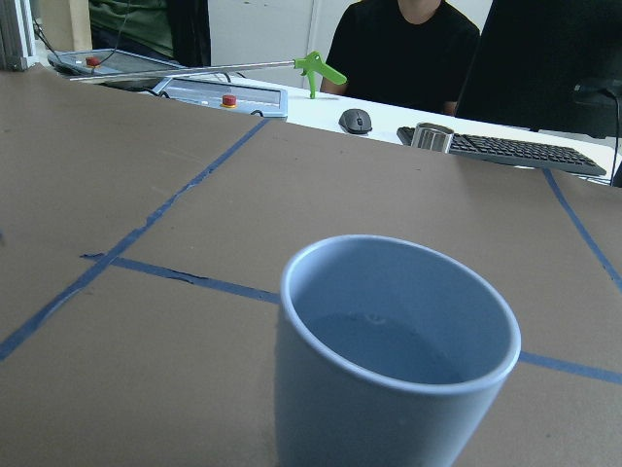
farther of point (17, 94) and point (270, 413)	Point (17, 94).
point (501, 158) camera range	0.951 m.
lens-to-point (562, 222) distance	0.489 m.
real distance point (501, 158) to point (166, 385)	0.894 m.
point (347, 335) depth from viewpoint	0.201 m.
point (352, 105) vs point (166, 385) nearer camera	Point (166, 385).
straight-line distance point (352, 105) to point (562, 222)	0.843 m.
